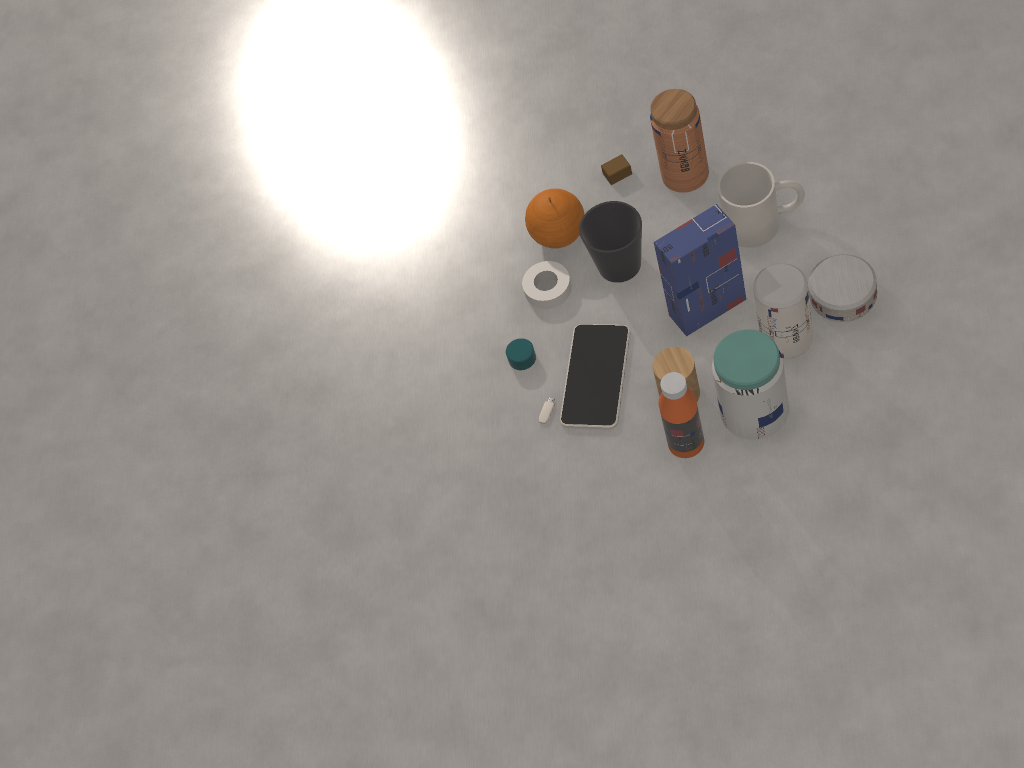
[INFO] the can near (x=842, y=288) depth from viewpoint: 2.5 m
[INFO] estimated 3D distance, the can near (x=842, y=288) to the point at (x=127, y=631): 1.0 m
[INFO] depth at the mug near (x=754, y=202): 2.6 m
[INFO] the cylinder near (x=520, y=354) to the mug near (x=754, y=202) dist: 0.4 m
[INFO] the cylinder near (x=520, y=354) camera depth: 2.5 m
